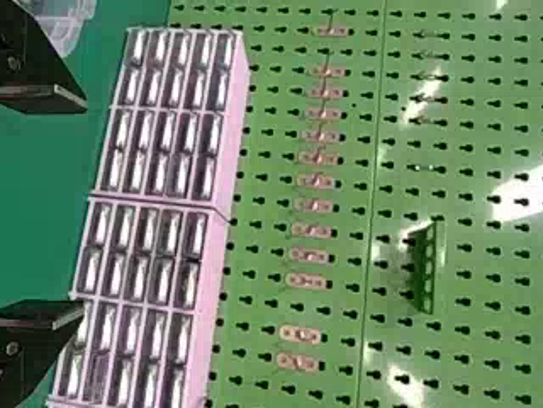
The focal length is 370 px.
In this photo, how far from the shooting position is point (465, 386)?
26.44 inches

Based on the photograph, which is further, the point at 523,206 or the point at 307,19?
the point at 307,19

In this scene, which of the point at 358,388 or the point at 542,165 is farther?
the point at 542,165

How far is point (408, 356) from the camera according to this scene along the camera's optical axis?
677 millimetres

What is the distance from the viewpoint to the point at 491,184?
0.735 meters

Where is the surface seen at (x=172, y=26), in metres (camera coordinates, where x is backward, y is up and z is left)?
(-0.858, 0.423, 0.237)

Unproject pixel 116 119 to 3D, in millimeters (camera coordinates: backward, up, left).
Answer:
(-644, 152, 281)

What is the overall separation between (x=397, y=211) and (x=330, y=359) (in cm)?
31.0

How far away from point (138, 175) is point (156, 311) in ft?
0.753

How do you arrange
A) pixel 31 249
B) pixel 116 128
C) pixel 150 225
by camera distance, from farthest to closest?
pixel 116 128 → pixel 150 225 → pixel 31 249

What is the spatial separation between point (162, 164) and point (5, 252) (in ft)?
0.874

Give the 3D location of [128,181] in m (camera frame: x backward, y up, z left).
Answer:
(-0.616, 0.039, 0.248)

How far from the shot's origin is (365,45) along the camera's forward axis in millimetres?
813

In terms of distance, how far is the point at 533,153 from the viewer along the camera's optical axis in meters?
0.743

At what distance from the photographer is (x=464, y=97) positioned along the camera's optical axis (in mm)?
775

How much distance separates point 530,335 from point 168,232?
0.657m

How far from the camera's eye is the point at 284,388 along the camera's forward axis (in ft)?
2.279

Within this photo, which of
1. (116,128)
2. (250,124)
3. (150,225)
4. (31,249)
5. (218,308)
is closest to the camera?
(31,249)

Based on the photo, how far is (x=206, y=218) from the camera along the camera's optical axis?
0.591 meters

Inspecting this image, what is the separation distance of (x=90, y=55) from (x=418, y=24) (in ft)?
2.206

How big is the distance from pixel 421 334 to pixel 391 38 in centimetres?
61.0

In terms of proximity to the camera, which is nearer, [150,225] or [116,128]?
[150,225]

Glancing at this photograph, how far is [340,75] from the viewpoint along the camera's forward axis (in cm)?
80.2
